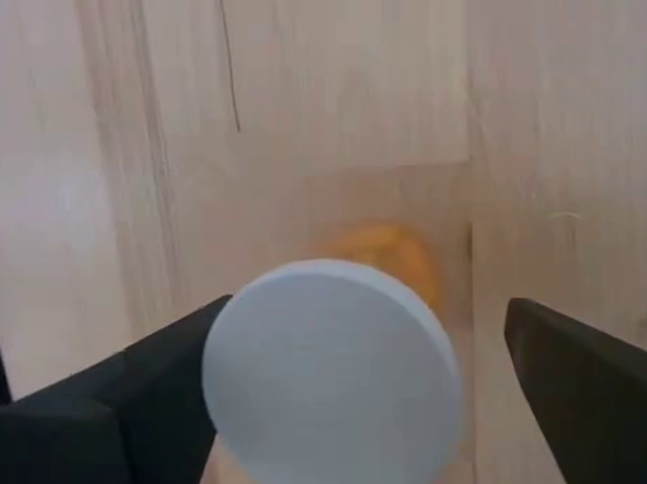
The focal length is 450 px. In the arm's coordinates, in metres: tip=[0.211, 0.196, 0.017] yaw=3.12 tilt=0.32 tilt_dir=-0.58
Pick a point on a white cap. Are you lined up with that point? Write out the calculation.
White cap: at (331, 384)
Spot straight below the gripper: (379, 321)
Gap right in the image ≈ 0.000 m
Gap up in the image ≈ 0.004 m
Image right, in the arm's axes = (cos(yaw), sin(yaw)) = (cos(3.12), sin(3.12)) = (-1.000, 0.022)
Image up, in the arm's axes = (-sin(yaw), cos(yaw)) = (-0.022, -1.000)
Move = gap right * image right + gap up * image up = 0.000 * (-1.000, 0.022) + 0.004 * (-0.022, -1.000) = (0.000, -0.004) m
Goal = tip + move = (0.211, 0.196) + (0.000, -0.004) = (0.211, 0.192) m
Length of the move = sqrt(0.000^2 + (-0.004)^2) = 0.004 m
Lined up (within 0.02 m)? 0.004 < 0.02, so yes
